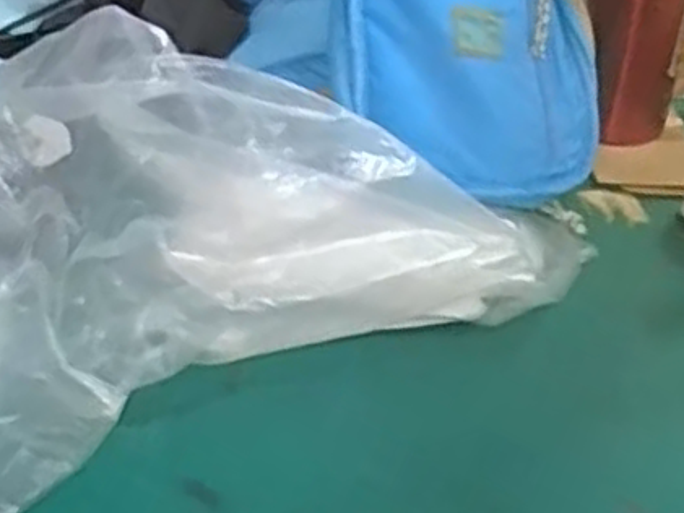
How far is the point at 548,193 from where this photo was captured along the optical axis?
26.04 inches

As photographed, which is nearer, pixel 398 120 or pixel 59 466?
pixel 59 466

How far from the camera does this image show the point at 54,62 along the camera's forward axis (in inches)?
22.98

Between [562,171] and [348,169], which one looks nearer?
[348,169]

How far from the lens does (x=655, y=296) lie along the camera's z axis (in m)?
0.668

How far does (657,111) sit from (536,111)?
181mm

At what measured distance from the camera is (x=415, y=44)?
2.162 feet

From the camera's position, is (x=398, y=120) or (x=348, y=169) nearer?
(x=348, y=169)

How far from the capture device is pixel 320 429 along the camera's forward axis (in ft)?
1.826

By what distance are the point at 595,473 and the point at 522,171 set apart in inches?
8.10

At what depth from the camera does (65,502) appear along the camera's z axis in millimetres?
493

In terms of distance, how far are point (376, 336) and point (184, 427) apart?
0.134 metres

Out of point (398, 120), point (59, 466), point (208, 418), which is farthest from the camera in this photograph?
point (398, 120)

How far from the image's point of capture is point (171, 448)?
52.9 centimetres

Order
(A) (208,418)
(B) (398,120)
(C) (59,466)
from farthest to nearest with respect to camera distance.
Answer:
(B) (398,120) → (A) (208,418) → (C) (59,466)

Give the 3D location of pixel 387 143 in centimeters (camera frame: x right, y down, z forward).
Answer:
(2.5, -6.3, 56.3)

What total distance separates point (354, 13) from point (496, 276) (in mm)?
206

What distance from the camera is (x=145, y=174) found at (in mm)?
549

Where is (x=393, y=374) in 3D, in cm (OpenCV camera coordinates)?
(3.1, 6.9, 59.4)

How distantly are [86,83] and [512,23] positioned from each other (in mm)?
284

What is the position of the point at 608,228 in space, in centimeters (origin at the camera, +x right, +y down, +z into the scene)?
(18.9, -2.0, 71.5)

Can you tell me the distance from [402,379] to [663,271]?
21.6 cm

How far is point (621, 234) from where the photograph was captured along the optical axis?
71.3 cm
